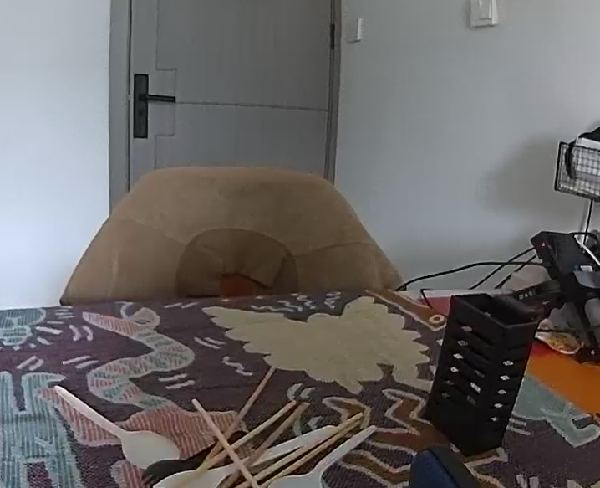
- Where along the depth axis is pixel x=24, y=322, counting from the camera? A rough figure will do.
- 2ft
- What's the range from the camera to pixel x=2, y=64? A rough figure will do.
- 5ft
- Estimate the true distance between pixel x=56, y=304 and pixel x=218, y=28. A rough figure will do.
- 4ft
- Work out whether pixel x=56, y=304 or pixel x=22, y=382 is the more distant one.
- pixel x=56, y=304
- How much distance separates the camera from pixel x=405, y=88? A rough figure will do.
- 5ft
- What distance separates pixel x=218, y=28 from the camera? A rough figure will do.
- 6ft
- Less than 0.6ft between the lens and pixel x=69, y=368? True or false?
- false
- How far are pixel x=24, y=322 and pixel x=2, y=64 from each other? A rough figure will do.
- 4ft
